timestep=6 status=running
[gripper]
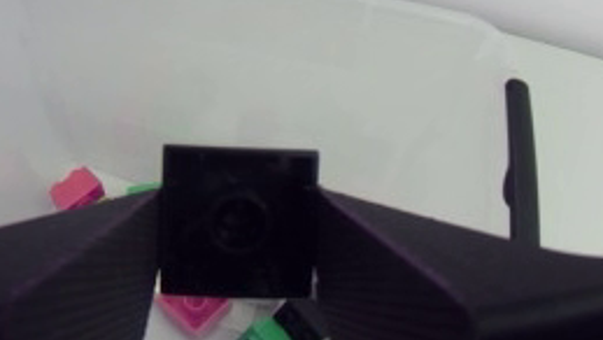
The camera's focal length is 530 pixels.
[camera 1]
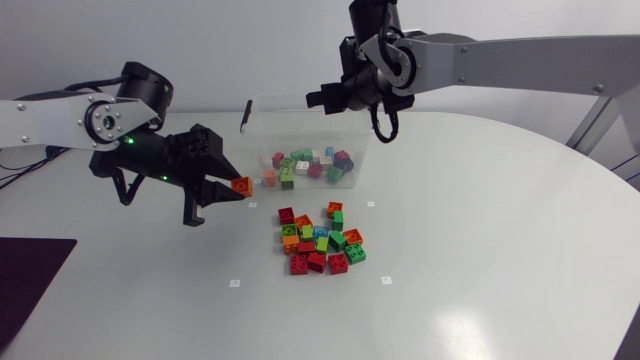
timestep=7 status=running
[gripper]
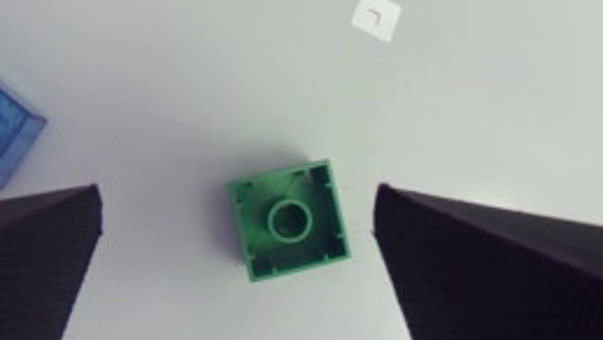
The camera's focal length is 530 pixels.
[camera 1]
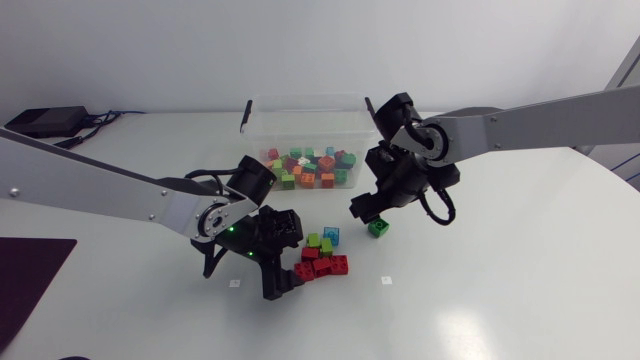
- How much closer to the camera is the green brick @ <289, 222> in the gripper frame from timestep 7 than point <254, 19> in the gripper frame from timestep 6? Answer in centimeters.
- 8.4 centimetres
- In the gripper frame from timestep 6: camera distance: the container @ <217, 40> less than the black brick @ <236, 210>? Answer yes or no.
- no
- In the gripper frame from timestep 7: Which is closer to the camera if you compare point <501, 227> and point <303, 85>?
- point <501, 227>
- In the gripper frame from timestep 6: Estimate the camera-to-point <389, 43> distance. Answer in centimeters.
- about 24.1 centimetres
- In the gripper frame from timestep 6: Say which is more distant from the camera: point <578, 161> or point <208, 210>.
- point <578, 161>
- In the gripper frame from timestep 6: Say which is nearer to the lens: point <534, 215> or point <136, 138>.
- point <534, 215>
